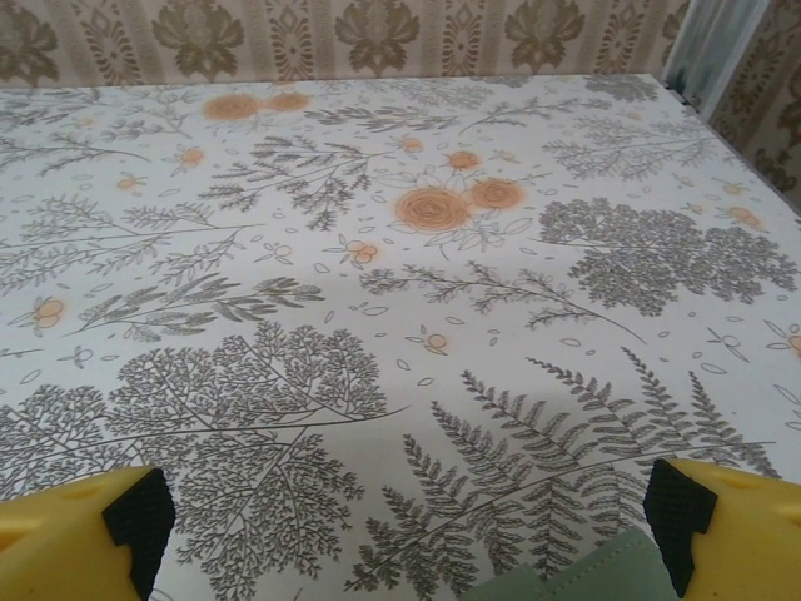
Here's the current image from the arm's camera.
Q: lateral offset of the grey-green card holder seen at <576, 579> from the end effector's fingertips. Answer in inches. 2.1 in to the right, roughly.
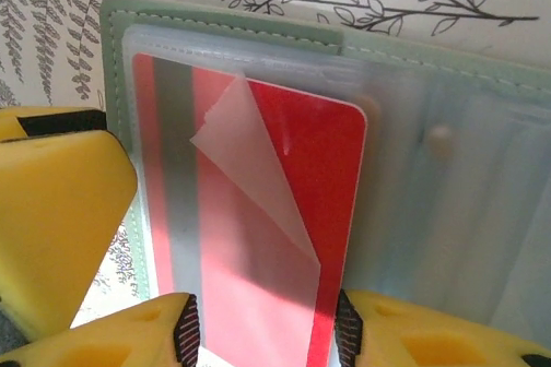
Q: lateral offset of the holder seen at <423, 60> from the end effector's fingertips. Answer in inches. 1.1 in to the right, roughly.
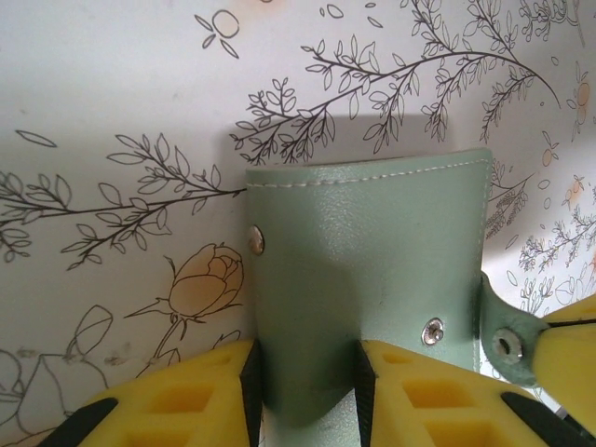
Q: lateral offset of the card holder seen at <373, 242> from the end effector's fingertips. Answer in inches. 0.6 in to the right, roughly.
